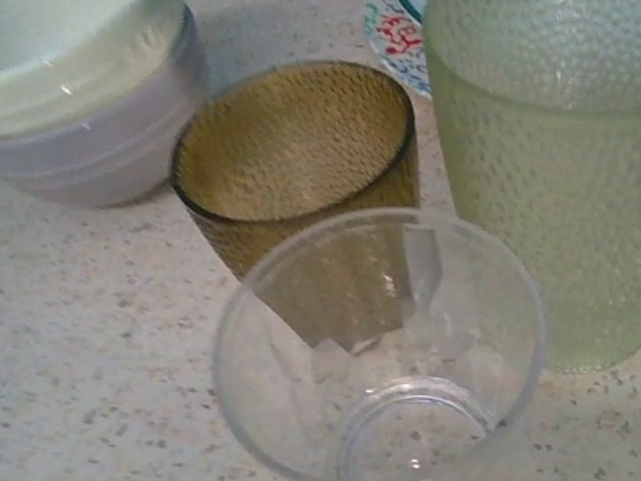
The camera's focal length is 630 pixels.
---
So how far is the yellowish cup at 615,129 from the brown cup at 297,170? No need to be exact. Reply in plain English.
Roughly 13 cm in a straight line.

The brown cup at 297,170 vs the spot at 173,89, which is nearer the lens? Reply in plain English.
That would be the brown cup at 297,170.

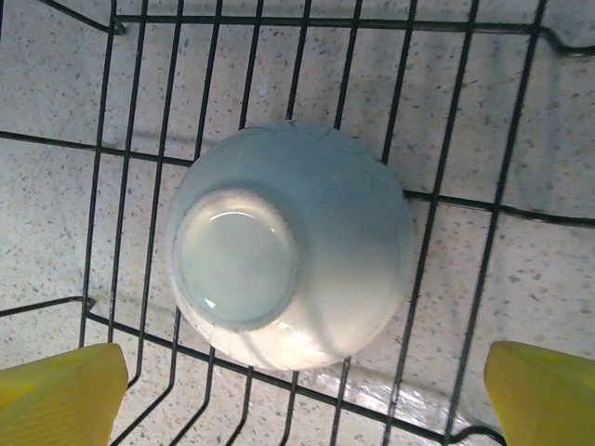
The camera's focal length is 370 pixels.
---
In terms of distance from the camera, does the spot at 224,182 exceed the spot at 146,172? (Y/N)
N

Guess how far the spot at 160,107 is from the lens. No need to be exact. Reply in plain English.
Roughly 24 cm.

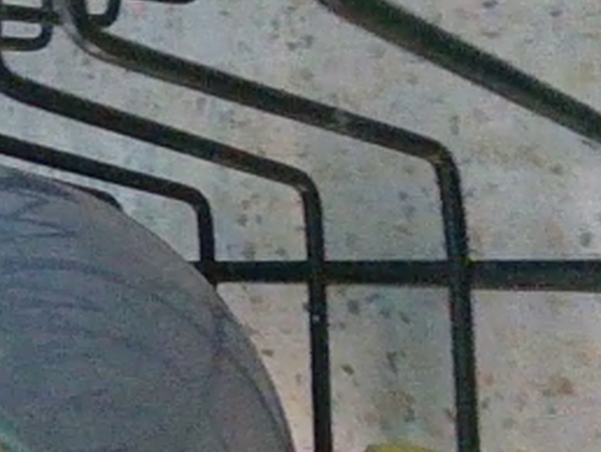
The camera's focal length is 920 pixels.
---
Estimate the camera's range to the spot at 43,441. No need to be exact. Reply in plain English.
Depth: 9 cm.

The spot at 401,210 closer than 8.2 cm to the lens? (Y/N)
N

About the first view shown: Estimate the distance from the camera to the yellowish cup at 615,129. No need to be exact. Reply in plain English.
About 12 cm.

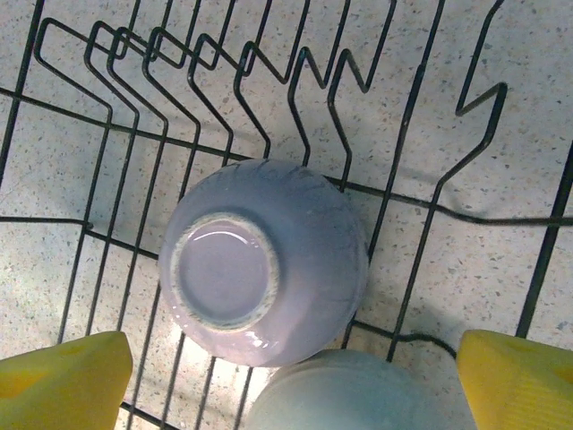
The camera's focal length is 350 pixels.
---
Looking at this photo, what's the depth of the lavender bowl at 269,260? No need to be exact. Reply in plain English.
Estimated at 14 cm.

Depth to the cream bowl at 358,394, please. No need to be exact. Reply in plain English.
It's roughly 15 cm from the lens.

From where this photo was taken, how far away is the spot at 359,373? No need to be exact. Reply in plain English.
It's roughly 16 cm from the lens.

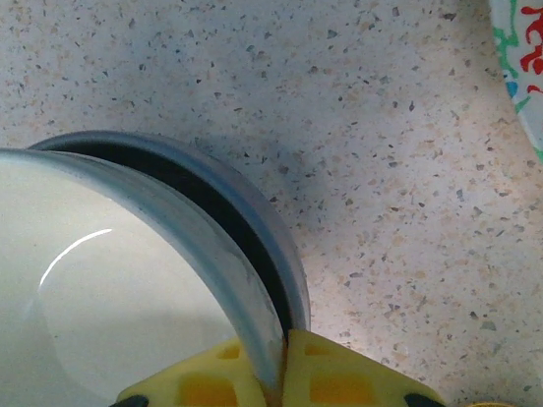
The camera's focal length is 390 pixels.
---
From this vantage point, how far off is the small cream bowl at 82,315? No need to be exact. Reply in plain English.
It's 13 cm away.

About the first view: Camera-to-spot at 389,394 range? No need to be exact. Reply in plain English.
It's about 21 cm away.

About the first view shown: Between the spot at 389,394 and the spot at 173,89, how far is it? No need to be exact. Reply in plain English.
Roughly 15 cm.

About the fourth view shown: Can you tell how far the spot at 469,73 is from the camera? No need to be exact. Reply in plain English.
21 cm, roughly.

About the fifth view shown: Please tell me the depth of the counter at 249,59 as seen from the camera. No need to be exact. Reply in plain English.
That's 15 cm.

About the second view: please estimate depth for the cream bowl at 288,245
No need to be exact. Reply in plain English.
Somewhere near 12 cm.

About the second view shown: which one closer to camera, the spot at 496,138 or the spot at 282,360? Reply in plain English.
The spot at 282,360, it seems.

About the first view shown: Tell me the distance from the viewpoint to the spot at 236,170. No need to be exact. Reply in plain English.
About 21 cm from the camera.

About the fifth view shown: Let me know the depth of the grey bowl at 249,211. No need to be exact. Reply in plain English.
Its depth is about 11 cm.

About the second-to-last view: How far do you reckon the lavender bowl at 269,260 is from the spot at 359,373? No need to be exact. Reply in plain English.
Roughly 7 cm.

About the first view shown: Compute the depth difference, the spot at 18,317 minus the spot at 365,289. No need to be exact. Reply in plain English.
By about 10 cm.

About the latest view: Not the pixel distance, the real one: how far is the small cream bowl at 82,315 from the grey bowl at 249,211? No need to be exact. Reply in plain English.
Best guess: 7 cm.

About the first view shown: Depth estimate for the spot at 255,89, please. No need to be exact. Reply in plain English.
It's about 21 cm away.

